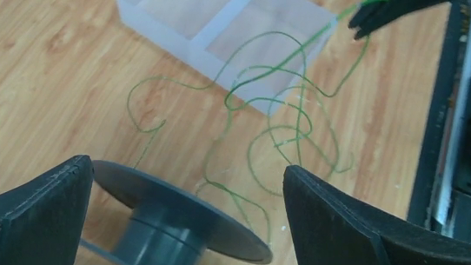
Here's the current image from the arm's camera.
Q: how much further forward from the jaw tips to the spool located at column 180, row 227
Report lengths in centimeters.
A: Projected onto the approach axis, the distance from the fingertips to the spool located at column 180, row 227 comes to 6 centimeters.
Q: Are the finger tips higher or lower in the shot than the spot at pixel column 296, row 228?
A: In the shot, the finger tips appear higher than the spot at pixel column 296, row 228.
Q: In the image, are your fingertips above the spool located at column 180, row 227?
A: Yes.
